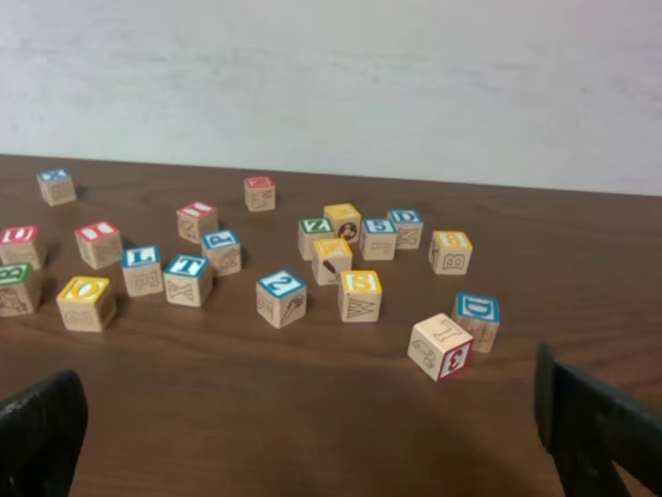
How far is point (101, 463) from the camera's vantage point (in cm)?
24.7

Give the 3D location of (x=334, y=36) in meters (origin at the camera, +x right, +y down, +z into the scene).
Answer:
(0.004, -0.249, 0.524)

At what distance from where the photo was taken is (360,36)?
52.3 centimetres

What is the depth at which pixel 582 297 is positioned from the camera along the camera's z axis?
1.324 ft

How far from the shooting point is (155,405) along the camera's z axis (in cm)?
28.1

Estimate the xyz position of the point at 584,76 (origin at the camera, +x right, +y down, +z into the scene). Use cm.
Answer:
(30.0, -20.4, 54.2)

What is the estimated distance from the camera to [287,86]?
55.3 centimetres

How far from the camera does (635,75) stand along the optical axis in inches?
21.31

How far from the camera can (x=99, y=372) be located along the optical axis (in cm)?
30.1

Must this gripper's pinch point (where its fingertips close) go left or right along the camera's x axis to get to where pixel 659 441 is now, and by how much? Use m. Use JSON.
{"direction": "right", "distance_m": 0.054}

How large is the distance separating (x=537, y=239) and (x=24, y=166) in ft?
2.14

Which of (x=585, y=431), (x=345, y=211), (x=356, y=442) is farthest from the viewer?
(x=345, y=211)

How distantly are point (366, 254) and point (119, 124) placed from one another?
390mm

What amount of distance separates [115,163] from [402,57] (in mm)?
407

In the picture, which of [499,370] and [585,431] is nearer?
[585,431]

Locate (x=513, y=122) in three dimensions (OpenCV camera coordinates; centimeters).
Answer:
(22.8, -15.8, 57.1)

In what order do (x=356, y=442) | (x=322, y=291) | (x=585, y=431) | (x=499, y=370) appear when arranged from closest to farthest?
(x=585, y=431)
(x=356, y=442)
(x=499, y=370)
(x=322, y=291)

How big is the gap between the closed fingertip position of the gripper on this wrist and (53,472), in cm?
4.9

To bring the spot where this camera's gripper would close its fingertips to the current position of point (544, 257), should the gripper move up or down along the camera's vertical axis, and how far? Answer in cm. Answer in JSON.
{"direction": "up", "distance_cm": 2.6}

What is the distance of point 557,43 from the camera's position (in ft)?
1.72

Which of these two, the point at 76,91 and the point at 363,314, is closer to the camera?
the point at 363,314

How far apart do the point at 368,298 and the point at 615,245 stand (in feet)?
1.00

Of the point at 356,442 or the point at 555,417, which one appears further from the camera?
the point at 356,442

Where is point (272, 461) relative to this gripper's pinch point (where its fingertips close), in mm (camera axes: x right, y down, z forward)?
(-29, 88, 160)

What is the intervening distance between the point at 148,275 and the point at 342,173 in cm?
32.4

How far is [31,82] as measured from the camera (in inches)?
21.93
